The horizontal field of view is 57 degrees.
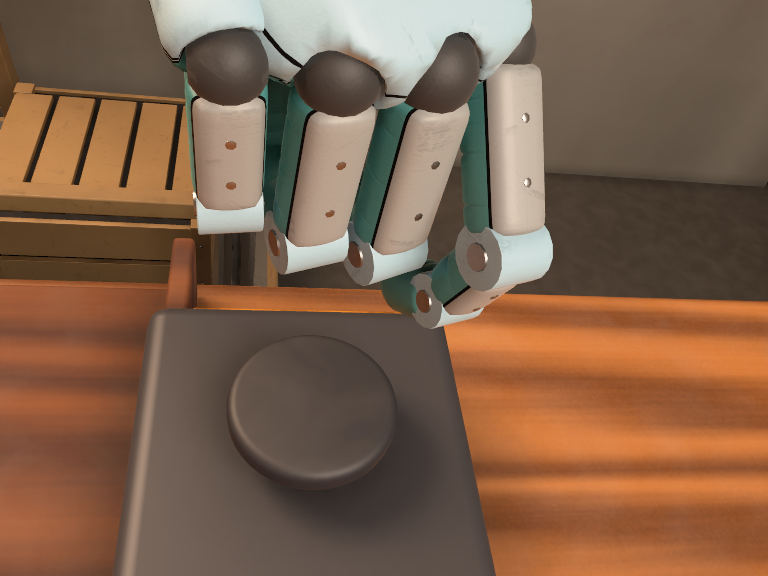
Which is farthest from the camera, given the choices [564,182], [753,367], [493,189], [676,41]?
[564,182]

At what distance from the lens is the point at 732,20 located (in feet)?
5.133

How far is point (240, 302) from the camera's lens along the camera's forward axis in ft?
1.416

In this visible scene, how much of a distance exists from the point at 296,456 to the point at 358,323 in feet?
0.325

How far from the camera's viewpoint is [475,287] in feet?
0.517

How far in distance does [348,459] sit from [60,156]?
3.276 feet

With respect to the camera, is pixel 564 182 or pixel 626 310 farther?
pixel 564 182

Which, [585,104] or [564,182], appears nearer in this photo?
[585,104]

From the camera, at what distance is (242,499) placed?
281 millimetres

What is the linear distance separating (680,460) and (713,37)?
4.847 feet

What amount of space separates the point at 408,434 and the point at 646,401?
193 mm

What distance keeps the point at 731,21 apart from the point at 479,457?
1.546 m

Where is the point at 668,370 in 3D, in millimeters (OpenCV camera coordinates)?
(184, 53, 453)

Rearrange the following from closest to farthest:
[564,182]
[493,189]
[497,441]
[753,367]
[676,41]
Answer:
[493,189] < [497,441] < [753,367] < [676,41] < [564,182]

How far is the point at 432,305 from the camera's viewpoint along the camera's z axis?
0.174 m

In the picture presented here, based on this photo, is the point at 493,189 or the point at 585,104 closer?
the point at 493,189

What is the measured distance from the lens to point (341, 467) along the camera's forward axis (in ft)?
0.876

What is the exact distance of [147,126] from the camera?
1180mm

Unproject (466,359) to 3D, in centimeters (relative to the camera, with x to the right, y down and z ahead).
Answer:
(5.1, 4.4, 43.1)

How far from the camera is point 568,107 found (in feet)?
5.557

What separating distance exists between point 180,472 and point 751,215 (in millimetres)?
1930

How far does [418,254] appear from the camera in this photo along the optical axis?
170 mm

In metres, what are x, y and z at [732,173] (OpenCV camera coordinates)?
(0.955, -0.314, 1.919)
